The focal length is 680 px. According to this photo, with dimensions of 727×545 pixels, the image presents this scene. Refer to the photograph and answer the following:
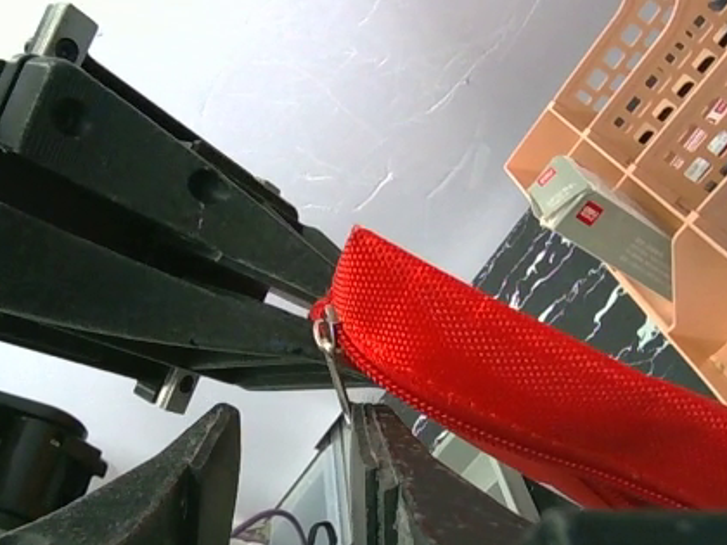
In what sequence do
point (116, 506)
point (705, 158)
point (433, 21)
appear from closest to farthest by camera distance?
point (116, 506)
point (705, 158)
point (433, 21)

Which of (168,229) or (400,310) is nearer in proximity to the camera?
(400,310)

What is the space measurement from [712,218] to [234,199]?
328 mm

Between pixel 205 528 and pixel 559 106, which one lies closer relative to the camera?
pixel 205 528

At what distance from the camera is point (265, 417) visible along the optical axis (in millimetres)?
899

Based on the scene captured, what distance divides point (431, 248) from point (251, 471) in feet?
1.378

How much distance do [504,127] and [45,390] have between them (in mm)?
620

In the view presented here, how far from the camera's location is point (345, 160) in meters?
0.732

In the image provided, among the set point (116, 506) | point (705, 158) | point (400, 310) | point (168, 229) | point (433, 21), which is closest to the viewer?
point (116, 506)

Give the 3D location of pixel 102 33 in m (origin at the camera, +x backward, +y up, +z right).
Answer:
(-0.650, 0.224, -0.246)

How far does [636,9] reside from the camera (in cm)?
57.7

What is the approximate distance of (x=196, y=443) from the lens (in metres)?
0.109

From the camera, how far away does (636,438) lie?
0.128m

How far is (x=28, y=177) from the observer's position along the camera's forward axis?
14.8cm

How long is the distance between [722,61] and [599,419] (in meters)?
0.393

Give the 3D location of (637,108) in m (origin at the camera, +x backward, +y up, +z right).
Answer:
(-0.533, 0.122, 0.206)

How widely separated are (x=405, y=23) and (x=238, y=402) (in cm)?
50.1

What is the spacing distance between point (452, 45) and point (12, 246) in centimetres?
60.8

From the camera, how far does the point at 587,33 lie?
69.2 cm

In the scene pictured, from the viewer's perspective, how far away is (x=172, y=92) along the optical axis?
682mm

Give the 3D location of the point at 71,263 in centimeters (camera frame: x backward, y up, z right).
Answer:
(-14.6, 0.2, -6.4)

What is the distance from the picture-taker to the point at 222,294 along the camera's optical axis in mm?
160

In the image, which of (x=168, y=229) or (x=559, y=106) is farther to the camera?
(x=559, y=106)
